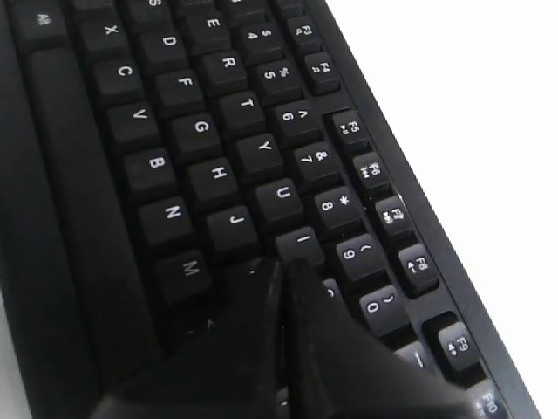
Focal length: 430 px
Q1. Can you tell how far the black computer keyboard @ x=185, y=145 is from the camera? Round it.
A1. 6 inches

